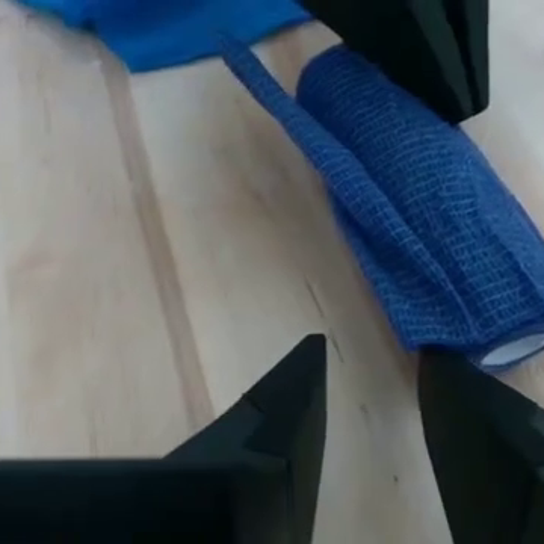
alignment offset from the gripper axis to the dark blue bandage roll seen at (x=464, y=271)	Right 1.8 centimetres; up 1.9 centimetres
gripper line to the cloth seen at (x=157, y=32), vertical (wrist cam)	Up 7.6 centimetres
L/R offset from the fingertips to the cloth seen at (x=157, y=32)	Left 7.4 centimetres
